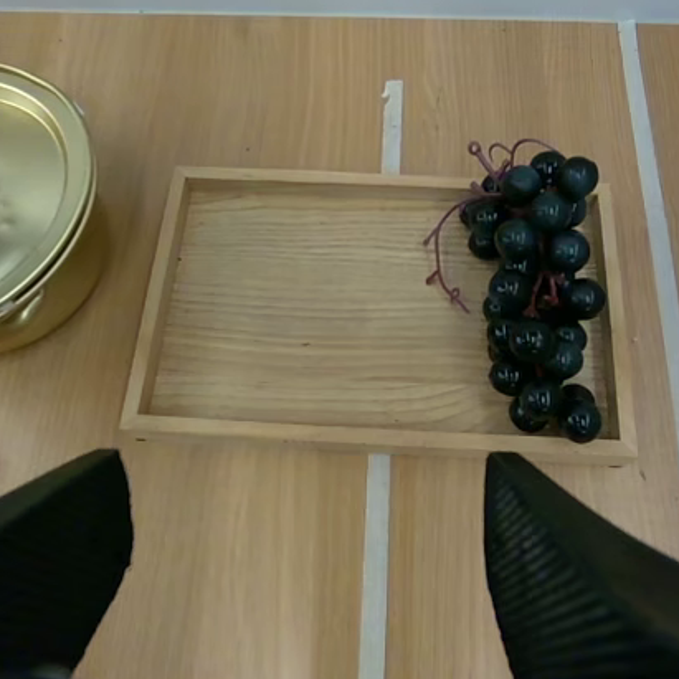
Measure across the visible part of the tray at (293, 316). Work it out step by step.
True span ≈ 15.9 cm
Edge pixels: (378, 452), (390, 178)
Span in pixels = √((390 - 378)² + (452 - 178)²) = 274 px
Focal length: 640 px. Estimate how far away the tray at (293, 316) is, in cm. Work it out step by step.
Depth = focal length · true span / span in pixels = 640 · 15.9 / 274 = 37.1 cm
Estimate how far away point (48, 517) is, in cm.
9.0
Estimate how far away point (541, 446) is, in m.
0.317
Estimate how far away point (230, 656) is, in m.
0.305
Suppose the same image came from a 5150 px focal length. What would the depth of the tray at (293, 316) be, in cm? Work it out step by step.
Depth = focal length · true span / span in pixels = 5150 · 15.9 / 274 = 298.9 cm
